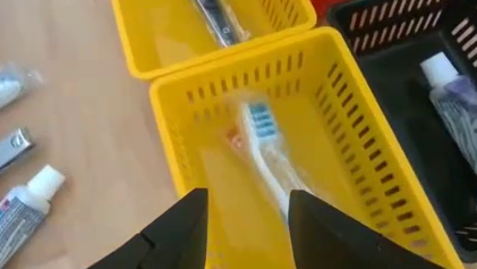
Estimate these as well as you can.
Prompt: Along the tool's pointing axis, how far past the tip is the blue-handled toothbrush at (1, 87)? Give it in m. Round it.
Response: around 0.16 m

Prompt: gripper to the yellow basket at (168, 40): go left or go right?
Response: left

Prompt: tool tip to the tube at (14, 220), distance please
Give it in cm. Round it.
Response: around 18 cm

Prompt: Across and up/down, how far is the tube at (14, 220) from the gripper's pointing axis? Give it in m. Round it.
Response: left 0.14 m / down 0.07 m

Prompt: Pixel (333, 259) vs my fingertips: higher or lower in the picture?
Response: lower

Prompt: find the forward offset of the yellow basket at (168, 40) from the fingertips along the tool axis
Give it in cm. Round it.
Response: around 19 cm

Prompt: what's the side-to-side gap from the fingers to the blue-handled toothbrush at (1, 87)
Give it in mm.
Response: left 168 mm

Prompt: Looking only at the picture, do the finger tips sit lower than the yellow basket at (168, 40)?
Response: yes

